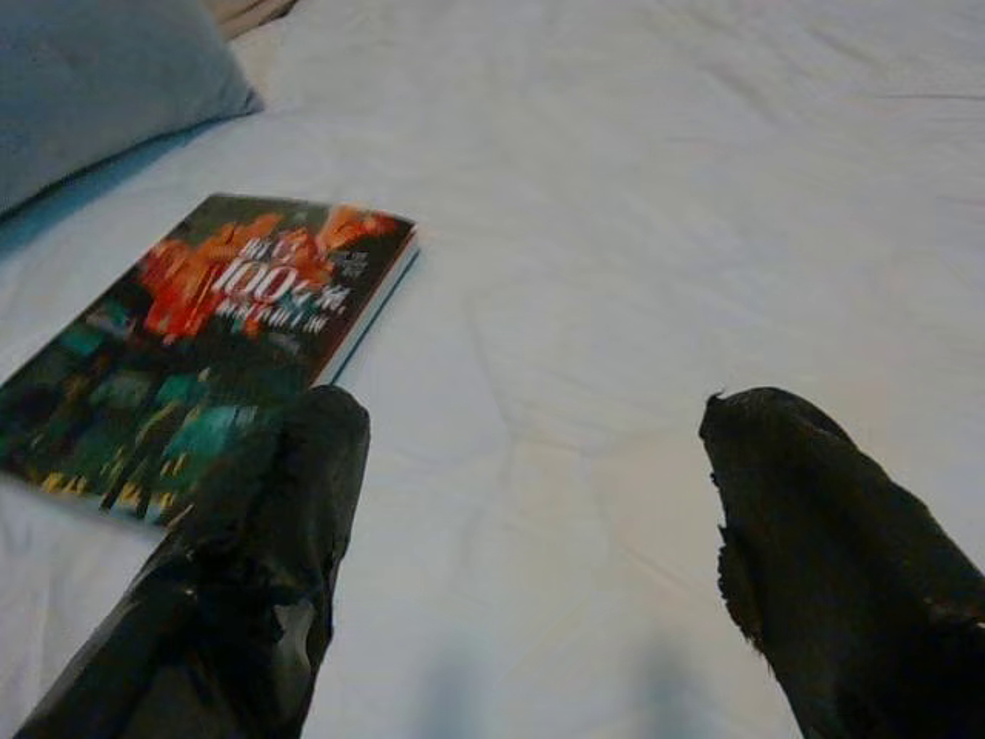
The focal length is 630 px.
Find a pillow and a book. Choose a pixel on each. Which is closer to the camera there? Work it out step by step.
Pillow: at (100, 76), depth ≈ 37.8 cm
Book: at (251, 304), depth ≈ 31.5 cm
Comparison: 31.5 < 37.8
Closer to the camera: book
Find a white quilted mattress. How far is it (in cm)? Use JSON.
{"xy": [679, 200], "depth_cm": 37.5}
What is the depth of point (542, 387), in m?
0.28
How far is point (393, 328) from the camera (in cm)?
31.8
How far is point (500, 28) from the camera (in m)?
0.57
